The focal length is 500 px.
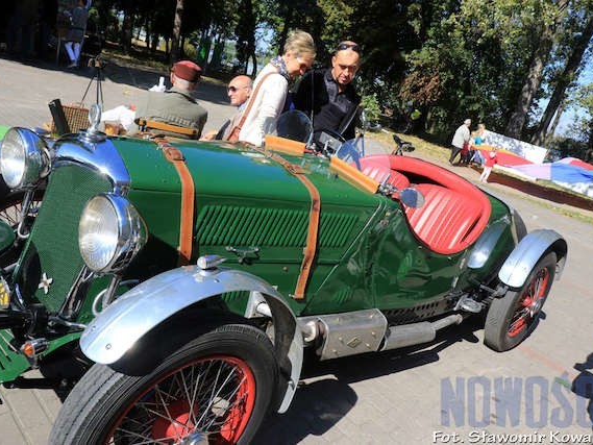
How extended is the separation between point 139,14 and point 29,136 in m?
29.1

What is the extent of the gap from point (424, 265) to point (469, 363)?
1.12 m

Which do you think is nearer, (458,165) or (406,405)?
(406,405)

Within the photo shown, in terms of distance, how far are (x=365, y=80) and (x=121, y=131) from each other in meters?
22.5

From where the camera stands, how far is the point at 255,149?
3024 mm

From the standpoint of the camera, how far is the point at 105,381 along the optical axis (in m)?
1.73

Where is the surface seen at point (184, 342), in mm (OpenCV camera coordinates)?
(-408, 438, 1827)

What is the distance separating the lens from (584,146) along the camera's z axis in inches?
1692

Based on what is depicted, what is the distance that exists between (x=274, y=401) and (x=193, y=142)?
4.65ft

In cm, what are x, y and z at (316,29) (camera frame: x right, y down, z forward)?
(105, -1020, 2654)

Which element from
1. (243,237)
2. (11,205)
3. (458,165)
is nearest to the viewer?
(243,237)

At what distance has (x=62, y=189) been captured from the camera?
7.51 feet

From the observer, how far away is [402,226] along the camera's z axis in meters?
2.99

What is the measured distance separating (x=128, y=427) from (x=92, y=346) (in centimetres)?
51

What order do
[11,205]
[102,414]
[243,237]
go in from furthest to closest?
[11,205]
[243,237]
[102,414]

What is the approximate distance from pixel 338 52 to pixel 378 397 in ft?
8.61

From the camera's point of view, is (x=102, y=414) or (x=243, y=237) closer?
(x=102, y=414)

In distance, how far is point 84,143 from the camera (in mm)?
2200

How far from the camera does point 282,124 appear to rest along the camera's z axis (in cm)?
335

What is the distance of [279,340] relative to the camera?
230cm

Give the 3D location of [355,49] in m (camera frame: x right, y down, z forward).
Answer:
(0.46, -1.35, 3.91)

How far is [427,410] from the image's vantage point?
3.14 m
